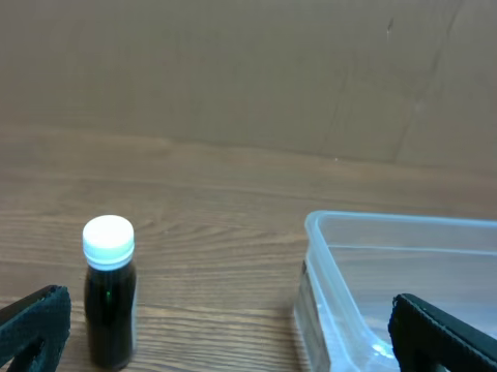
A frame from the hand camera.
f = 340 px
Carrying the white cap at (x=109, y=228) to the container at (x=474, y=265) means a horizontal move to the right in the frame.
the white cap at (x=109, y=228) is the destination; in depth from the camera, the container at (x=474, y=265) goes closer
